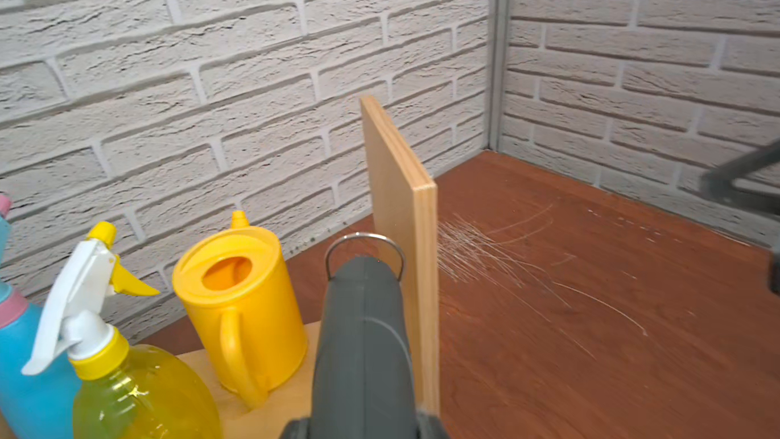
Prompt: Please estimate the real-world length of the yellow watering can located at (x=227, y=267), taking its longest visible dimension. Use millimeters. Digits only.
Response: 142

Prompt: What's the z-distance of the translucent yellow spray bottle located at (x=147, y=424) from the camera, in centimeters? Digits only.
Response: 26.2

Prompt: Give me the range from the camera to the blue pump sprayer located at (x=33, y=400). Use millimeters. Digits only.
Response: 294

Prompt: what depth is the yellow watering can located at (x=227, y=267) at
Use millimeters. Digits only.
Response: 338

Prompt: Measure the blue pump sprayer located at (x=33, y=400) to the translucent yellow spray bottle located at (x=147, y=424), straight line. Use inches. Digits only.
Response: 4.3

